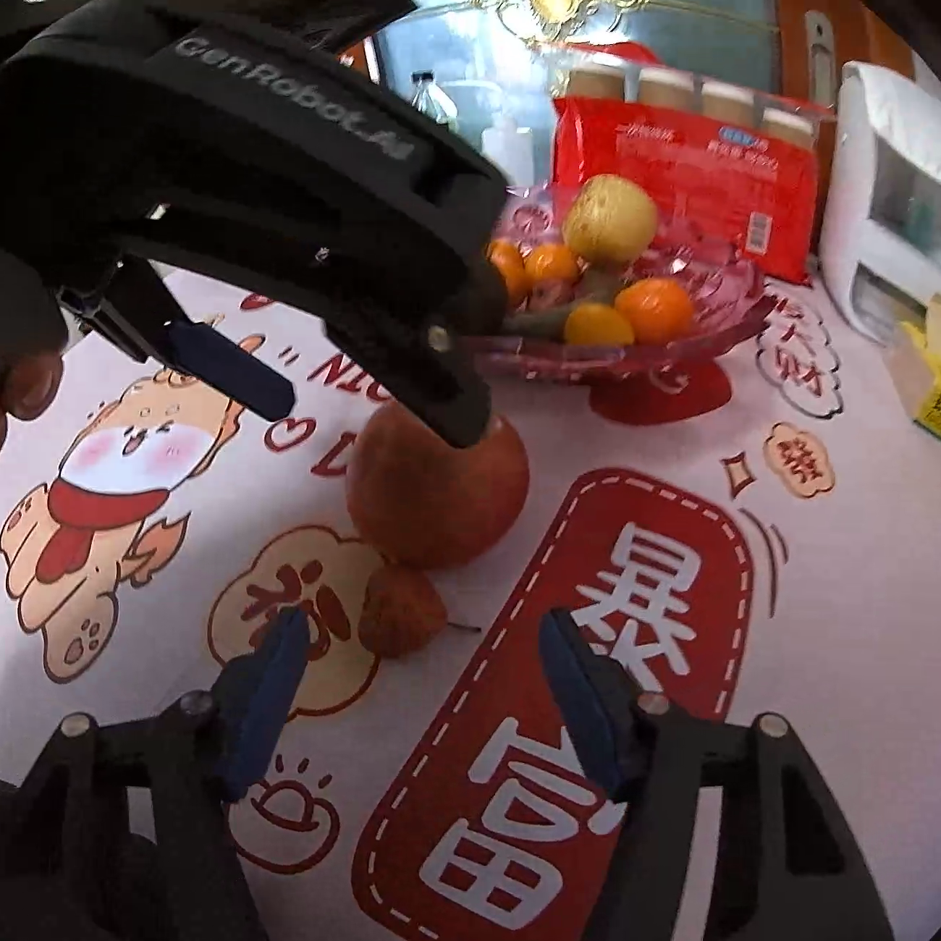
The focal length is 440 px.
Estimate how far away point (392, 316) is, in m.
0.069
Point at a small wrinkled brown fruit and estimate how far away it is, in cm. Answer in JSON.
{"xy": [402, 612], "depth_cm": 13.5}
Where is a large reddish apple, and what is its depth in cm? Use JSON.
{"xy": [437, 500], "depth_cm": 13.6}
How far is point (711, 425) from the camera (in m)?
0.201
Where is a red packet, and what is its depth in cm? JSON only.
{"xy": [683, 182], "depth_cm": 28.1}
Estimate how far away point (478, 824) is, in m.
0.113
